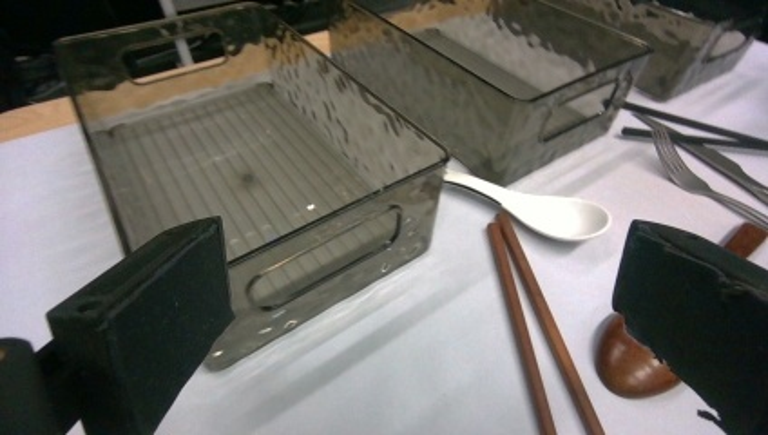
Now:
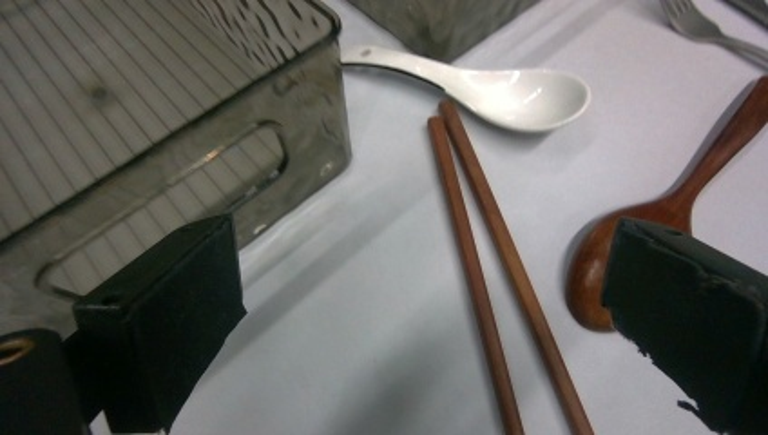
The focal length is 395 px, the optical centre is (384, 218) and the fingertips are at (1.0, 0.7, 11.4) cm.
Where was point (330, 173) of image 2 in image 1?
[417, 251]
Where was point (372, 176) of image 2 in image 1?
[444, 259]
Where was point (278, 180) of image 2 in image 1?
[389, 247]
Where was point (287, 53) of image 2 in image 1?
[396, 167]
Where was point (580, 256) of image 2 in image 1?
[606, 335]
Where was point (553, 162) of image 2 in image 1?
[583, 266]
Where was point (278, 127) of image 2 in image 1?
[400, 211]
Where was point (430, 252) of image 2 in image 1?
[488, 319]
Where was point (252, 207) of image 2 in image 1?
[365, 266]
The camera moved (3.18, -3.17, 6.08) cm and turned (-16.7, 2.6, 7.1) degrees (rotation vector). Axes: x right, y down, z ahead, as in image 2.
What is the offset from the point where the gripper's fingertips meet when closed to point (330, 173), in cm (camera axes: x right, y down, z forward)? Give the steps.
Match in image 1: (417, 251)
Lens distortion: small
Without the rotation = (417, 251) rotated by (16.7, -2.6, -7.1) degrees = (396, 132)
Shift in x = 396 − 330 = 66 px
Pixels from centre = 396 − 384 = 12 px
Depth = (focal length × move right − pixels from centre × move ahead) ÷ shift = (395 × 3.18 − 12 × 6.08) ÷ 66 = (1256.1 − 72.96) ÷ 66 = 1183.14 ÷ 66 = 17.9 cm
Right of the camera = (x − centre x) × depth ÷ focal length = (330 − 384) × 17.9 ÷ 395 = -2.4 cm
Down from the camera = (y − centre y) × depth ÷ focal length = (173 − 218) × 17.9 ÷ 395 = -2.0 cm
From the fingertips = (right, down, depth) − fingertips = (-2.4, -2.0, 17.9) − (1.0, 0.7, 11.4) = (-3.4, -2.7, 6.5) cm
Would the fingertips close on that exact spot? no
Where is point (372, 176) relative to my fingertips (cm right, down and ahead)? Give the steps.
Match in image 1: (444, 259)
Lens distortion: small
Without the rotation = (444, 259) rotated by (16.7, -2.6, -7.1) degrees = (424, 136)
Shift in x = 424 − 372 = 52 px
Pixels from centre = 424 − 384 = 40 px
Depth = (focal length × move right − pixels from centre × move ahead) ÷ shift = (395 × 3.18 − 40 × 6.08) ÷ 52 = (1256.1 − 243.2) ÷ 52 = 1012.9 ÷ 52 = 19.5 cm
Right of the camera = (x − centre x) × depth ÷ focal length = (372 − 384) × 19.5 ÷ 395 = -0.6 cm
Down from the camera = (y − centre y) × depth ÷ focal length = (176 − 218) × 19.5 ÷ 395 = -2.1 cm
From the fingertips = (right, down, depth) − fingertips = (-0.6, -2.1, 19.5) − (1.0, 0.7, 11.4) = (-1.6, -2.8, 8.1) cm
Would the fingertips close on that exact spot? no
